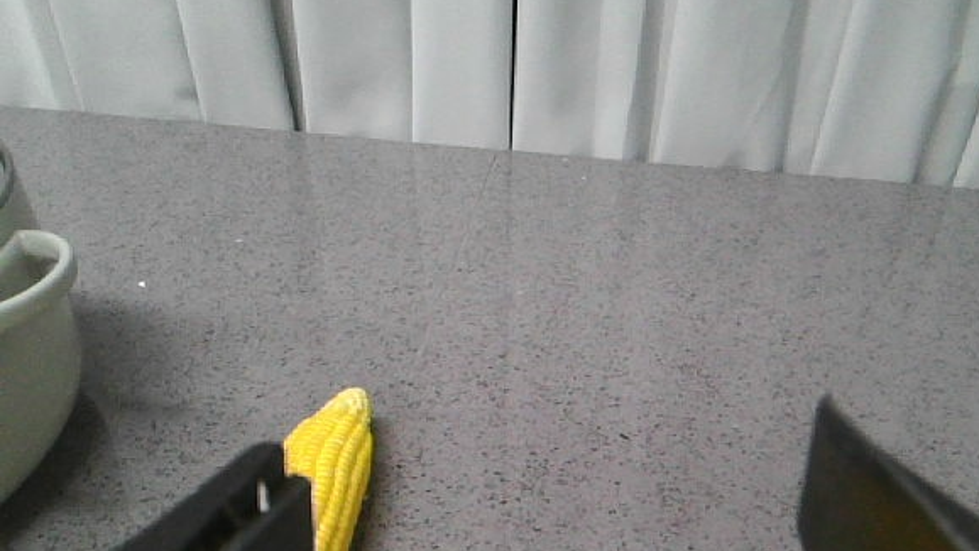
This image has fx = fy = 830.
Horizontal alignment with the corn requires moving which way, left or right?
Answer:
Left.
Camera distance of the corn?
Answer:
367 millimeters.
